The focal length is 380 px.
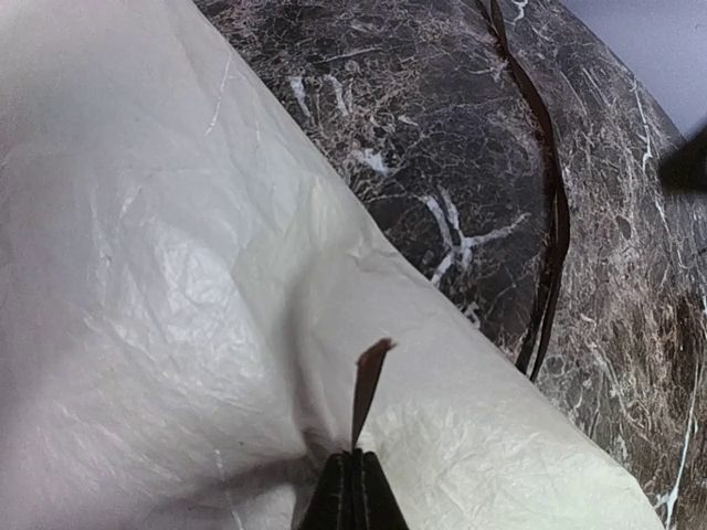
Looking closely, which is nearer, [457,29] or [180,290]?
[180,290]

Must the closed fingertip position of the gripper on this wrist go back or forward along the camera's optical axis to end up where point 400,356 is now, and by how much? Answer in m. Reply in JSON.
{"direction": "forward", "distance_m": 0.018}

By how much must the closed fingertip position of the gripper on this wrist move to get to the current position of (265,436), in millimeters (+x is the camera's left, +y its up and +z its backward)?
(24, 8, -2)

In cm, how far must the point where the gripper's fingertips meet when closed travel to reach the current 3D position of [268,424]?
2.5

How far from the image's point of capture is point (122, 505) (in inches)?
3.05

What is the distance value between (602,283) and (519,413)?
0.313 ft

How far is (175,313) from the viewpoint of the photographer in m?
0.096

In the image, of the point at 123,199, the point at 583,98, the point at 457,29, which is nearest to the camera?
the point at 123,199

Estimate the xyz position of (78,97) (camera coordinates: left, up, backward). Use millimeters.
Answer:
(96, 61, -105)

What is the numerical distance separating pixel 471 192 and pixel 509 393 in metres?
0.083

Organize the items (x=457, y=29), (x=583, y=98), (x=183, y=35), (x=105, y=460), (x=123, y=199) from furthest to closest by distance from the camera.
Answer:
(x=583, y=98) → (x=457, y=29) → (x=183, y=35) → (x=123, y=199) → (x=105, y=460)

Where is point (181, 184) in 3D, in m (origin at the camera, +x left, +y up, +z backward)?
(0.050, 0.025, -0.108)

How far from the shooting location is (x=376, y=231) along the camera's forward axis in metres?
0.128

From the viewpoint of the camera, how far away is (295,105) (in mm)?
141

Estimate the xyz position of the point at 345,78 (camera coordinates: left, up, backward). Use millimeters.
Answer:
(-1, 83, -154)

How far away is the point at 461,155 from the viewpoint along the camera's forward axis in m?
0.159

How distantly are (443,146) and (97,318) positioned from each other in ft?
0.483

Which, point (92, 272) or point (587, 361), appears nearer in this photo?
point (92, 272)

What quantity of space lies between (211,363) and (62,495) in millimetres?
62

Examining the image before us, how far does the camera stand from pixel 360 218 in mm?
126

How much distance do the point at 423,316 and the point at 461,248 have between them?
3.9cm

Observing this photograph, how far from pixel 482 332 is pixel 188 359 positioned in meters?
0.101

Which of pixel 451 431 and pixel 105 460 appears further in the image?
pixel 451 431

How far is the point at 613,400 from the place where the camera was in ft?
0.474

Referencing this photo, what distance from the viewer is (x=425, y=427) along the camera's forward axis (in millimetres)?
107

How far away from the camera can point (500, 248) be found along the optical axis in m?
0.149

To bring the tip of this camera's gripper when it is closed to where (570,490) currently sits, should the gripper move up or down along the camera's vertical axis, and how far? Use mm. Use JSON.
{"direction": "down", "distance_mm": 41}
